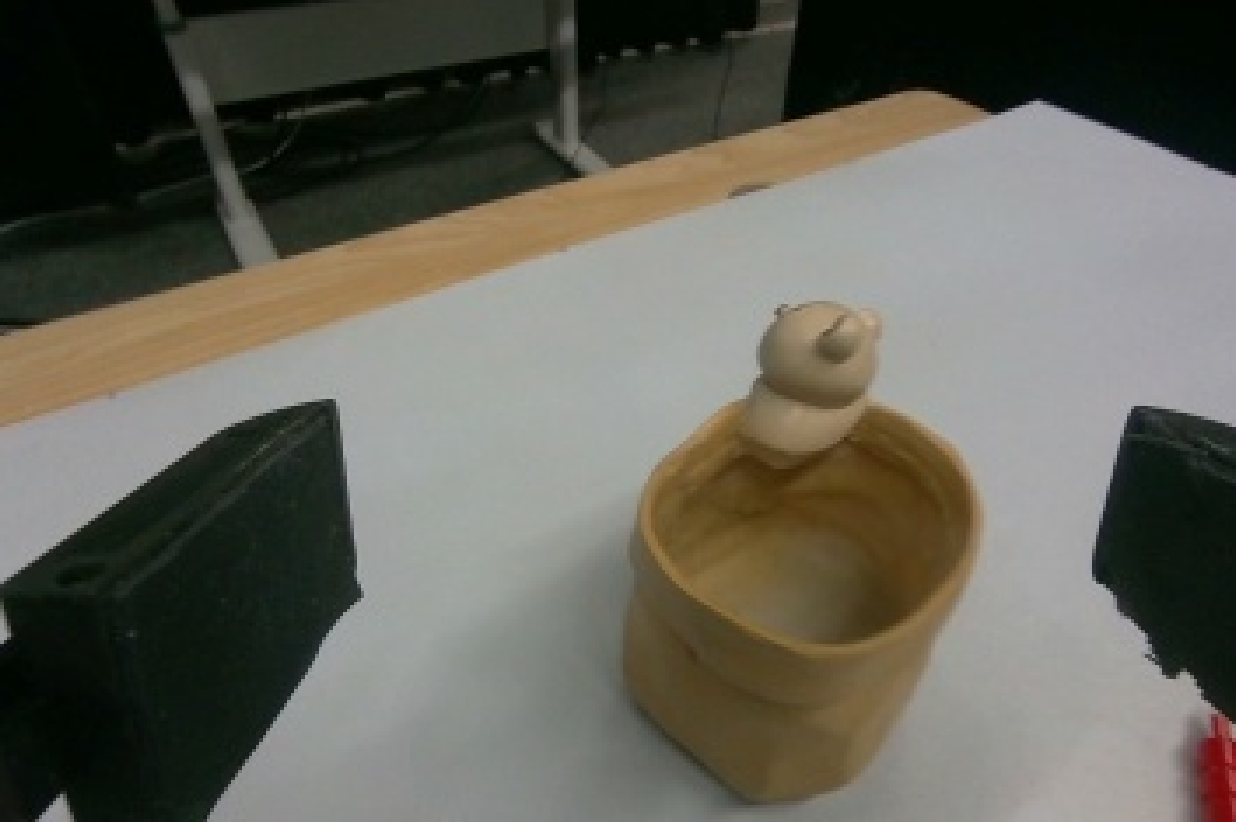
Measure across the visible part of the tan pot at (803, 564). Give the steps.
Physical size ≈ 9.5 cm
Edges: (695, 755), (869, 408)
Size in pixels = √((869 − 695)² + (755 − 408)²) = 388 px
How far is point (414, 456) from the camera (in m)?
0.278
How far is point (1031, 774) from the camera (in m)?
0.201
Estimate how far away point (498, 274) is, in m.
0.366
